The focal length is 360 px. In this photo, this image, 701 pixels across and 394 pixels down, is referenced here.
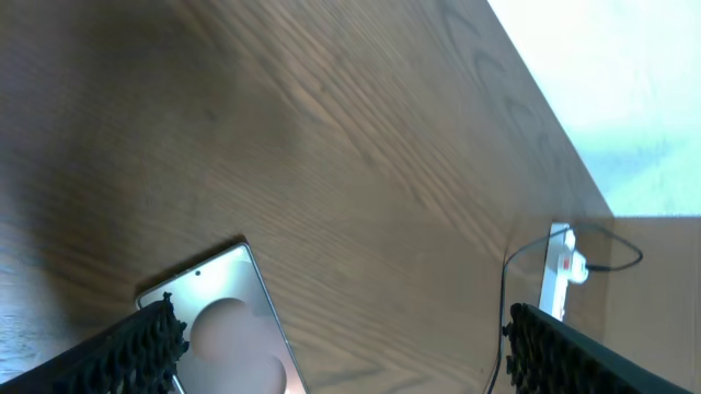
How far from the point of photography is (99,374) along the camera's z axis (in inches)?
2.67

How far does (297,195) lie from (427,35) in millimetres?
271

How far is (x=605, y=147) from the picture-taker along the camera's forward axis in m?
0.771

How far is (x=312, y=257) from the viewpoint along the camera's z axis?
310 mm

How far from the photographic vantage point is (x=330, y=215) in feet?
1.064

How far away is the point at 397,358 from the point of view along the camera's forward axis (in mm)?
382

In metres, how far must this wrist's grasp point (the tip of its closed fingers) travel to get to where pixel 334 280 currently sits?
0.236

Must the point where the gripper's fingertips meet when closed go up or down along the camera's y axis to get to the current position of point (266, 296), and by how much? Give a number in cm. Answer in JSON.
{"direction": "down", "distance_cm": 4.1}

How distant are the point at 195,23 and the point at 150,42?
35mm

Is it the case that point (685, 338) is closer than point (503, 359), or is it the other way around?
point (503, 359)

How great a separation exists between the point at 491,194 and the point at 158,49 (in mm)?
457

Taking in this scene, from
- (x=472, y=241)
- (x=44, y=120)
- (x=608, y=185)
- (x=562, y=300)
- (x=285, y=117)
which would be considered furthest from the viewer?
(x=608, y=185)

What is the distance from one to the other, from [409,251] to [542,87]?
479 mm

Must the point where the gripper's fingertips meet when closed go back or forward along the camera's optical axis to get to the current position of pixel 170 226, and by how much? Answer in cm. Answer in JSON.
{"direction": "forward", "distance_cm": 13.9}

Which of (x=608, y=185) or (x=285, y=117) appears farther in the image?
(x=608, y=185)

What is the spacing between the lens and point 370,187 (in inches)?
14.17

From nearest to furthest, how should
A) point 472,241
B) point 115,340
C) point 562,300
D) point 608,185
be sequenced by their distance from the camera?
point 115,340
point 472,241
point 562,300
point 608,185

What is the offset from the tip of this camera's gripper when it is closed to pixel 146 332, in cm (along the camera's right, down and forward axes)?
(-4.7, -0.2, -1.3)

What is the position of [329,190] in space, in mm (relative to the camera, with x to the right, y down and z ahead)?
(-22, -6, 324)

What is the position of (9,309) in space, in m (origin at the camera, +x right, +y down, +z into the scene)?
(-0.178, 0.058, 0.182)

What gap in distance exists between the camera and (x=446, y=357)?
444mm

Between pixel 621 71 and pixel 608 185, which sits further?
pixel 608 185

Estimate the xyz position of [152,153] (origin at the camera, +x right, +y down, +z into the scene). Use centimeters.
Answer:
(-12.9, -2.8, 22.8)

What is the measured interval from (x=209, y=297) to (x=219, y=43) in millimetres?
182

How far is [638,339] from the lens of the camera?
0.866 meters

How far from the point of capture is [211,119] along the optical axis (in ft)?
0.834

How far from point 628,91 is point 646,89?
0.025 metres
